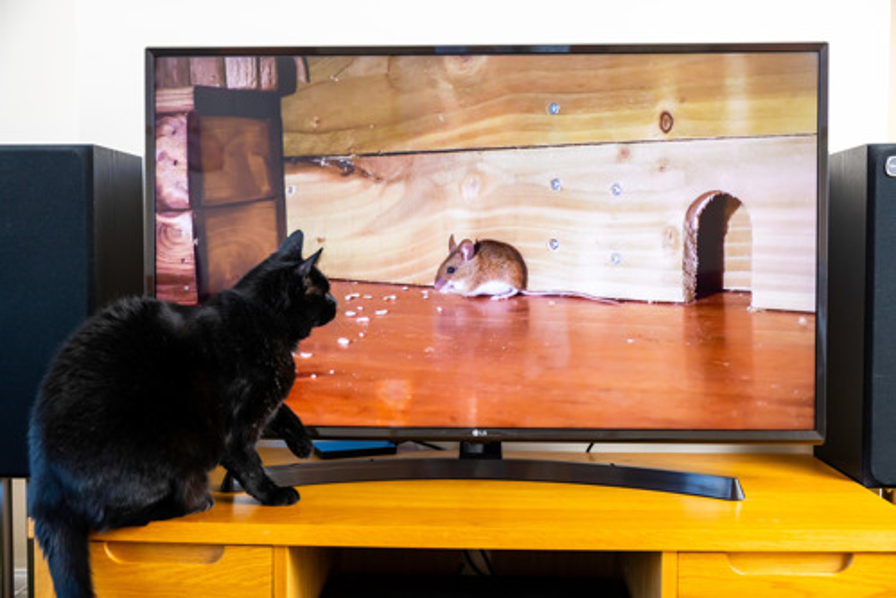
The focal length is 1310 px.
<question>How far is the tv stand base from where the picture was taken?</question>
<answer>Approx. 206 cm</answer>
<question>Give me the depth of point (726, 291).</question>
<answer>Approx. 203 cm</answer>
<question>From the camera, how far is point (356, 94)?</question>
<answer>Approx. 204 cm</answer>
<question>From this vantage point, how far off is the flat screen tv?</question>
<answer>Approx. 204 cm</answer>
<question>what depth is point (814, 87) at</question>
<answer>Approx. 200 cm</answer>
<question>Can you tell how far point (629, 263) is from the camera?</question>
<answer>Approx. 204 cm</answer>
